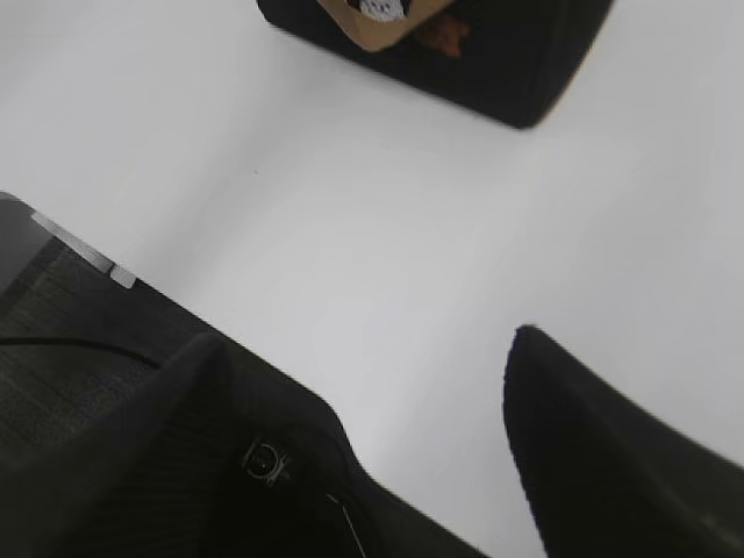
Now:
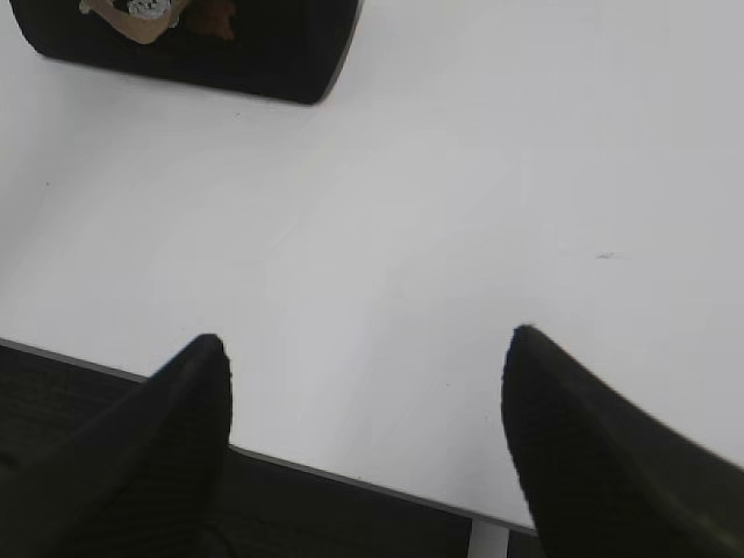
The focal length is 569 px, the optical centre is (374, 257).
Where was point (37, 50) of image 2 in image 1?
[267, 18]
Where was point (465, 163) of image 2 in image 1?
[681, 238]
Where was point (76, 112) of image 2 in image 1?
[295, 97]
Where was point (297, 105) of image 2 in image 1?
[507, 126]
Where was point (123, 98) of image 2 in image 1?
[339, 88]
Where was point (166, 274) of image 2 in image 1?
[349, 294]
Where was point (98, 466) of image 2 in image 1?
on the gripper
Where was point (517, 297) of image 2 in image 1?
[696, 417]
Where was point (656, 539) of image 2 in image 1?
on the gripper
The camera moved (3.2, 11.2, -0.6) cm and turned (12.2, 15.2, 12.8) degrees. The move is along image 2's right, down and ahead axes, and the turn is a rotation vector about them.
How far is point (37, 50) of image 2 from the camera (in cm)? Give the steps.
Same point in image 1: (267, 18)
Lens distortion: small
Without the rotation = (267, 18) rotated by (-12.2, -15.2, -12.8) degrees = (71, 181)
Shift in y = 181 - 50 = 131 px
Pixels from centre = 181 - 257 = -76 px
Depth = (focal length * move down - pixels from centre * move ahead) / shift = (569 * 11.2 - (-76) * (-0.6)) / 131 = (6372.8 - 45.6) / 131 = 6327.2 / 131 = 48.3 cm
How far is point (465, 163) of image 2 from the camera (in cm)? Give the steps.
Same point in image 1: (681, 238)
Lens distortion: small
Without the rotation = (681, 238) rotated by (-12.2, -15.2, -12.8) degrees = (511, 310)
Shift in y = 310 - 163 = 147 px
Pixels from centre = 310 - 257 = 53 px
Depth = (focal length * move down - pixels from centre * move ahead) / shift = (569 * 11.2 - 53 * (-0.6)) / 147 = (6372.8 - (-31.8)) / 147 = 6404.6 / 147 = 43.6 cm
